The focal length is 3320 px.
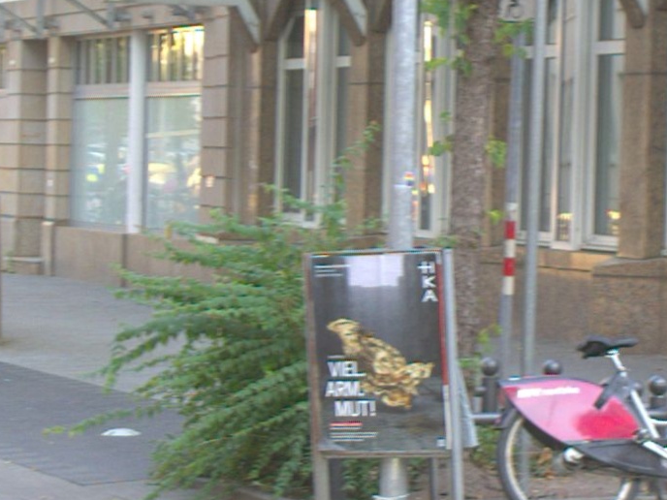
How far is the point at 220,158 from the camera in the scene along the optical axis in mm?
36074

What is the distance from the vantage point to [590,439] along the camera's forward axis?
567 inches

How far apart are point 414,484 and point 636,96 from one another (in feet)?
36.8

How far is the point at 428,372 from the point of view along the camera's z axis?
46.9 feet

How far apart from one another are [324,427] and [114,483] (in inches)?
72.4

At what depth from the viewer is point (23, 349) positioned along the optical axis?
27.1 meters

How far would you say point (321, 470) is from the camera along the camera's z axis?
15.4 metres

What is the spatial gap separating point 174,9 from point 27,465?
19.3 m

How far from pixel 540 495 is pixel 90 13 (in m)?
26.4

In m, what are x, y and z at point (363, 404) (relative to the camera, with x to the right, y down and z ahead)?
(0.13, 0.67, 14.42)

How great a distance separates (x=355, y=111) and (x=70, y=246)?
414 inches

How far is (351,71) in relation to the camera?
32.0 metres

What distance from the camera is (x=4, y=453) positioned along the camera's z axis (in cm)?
1861

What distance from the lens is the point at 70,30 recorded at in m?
40.4

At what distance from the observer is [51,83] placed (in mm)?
41837

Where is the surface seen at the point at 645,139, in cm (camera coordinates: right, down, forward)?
(243, -86, 2619)

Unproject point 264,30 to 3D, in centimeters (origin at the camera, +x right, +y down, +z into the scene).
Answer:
(-71, -223, 3397)
